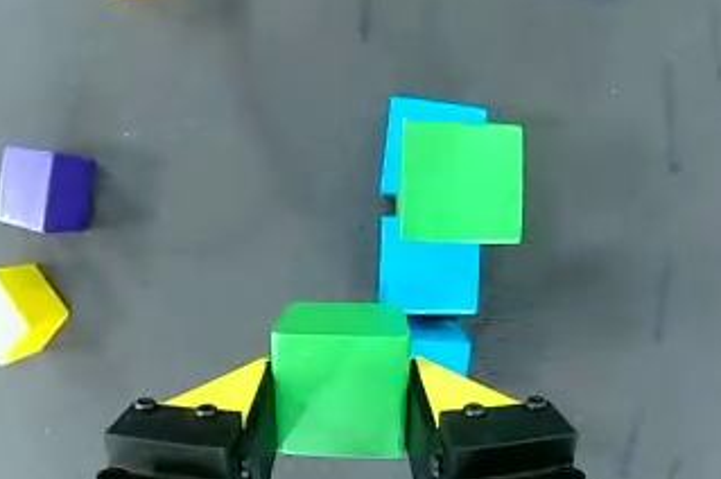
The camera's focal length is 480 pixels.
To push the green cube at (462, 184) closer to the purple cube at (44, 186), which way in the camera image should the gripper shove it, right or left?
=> left
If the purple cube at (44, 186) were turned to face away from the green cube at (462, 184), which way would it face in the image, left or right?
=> left
